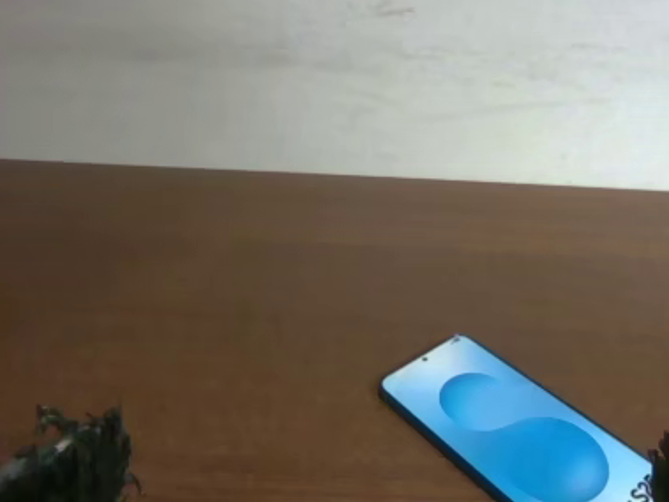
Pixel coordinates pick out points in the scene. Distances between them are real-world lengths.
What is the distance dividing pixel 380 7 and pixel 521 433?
1.331ft

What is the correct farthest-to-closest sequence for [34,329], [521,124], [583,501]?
[521,124]
[34,329]
[583,501]

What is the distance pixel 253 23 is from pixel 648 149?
1.364 feet

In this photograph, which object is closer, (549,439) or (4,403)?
(549,439)

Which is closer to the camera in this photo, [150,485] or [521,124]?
[150,485]

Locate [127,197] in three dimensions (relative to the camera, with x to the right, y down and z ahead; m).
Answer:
(-0.201, -0.053, 0.593)

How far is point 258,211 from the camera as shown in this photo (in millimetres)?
559

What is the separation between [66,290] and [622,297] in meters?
0.421

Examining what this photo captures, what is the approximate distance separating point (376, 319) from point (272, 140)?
0.283 meters

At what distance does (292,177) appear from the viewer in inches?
24.57

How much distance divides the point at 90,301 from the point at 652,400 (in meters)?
0.389

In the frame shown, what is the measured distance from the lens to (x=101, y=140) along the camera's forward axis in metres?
0.650

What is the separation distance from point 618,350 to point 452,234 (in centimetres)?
18.7

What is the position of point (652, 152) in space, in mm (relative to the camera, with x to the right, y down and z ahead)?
(329, -102, 558)

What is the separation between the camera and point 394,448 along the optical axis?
30.8cm

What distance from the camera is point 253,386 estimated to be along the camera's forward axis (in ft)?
1.168

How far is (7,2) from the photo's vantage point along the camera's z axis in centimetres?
59.1

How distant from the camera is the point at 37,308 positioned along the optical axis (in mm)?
434

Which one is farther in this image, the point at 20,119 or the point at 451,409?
the point at 20,119

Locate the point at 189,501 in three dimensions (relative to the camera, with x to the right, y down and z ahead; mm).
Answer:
(-69, 122, 288)

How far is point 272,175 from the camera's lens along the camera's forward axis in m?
0.630

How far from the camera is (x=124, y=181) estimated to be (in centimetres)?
62.7

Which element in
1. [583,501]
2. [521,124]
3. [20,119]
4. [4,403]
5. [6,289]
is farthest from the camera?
[20,119]
